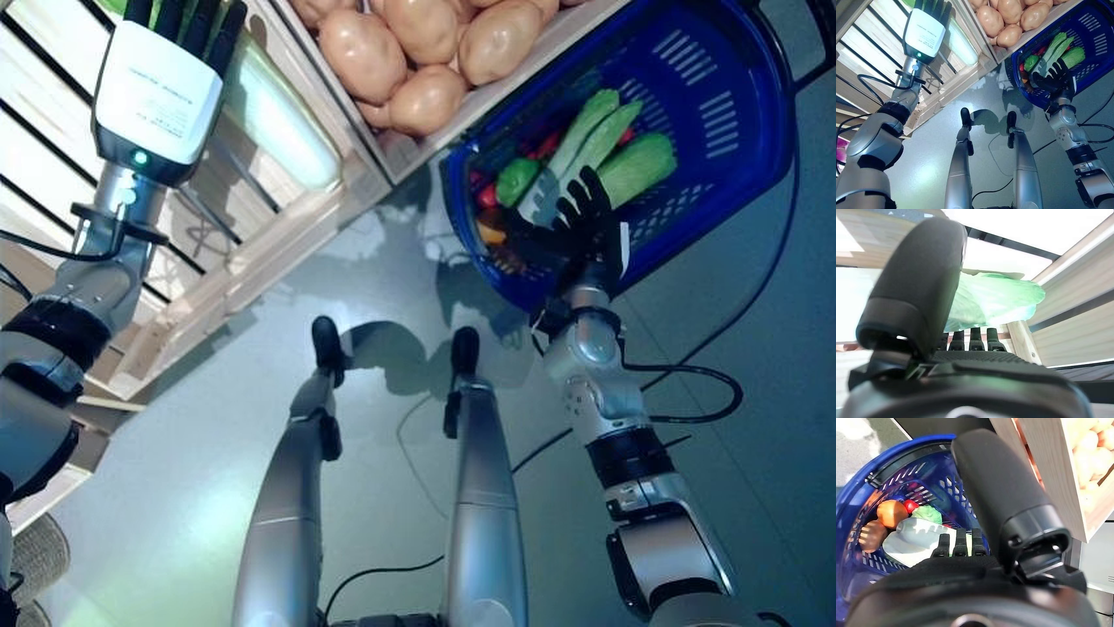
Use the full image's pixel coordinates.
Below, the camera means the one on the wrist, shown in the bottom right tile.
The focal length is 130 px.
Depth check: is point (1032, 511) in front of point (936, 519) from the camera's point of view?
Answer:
yes
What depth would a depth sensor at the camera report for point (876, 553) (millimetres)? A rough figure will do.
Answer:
303 millimetres
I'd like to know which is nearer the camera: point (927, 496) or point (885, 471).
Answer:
point (885, 471)
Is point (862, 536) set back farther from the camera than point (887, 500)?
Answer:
no
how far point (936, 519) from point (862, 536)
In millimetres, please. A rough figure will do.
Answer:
156 millimetres
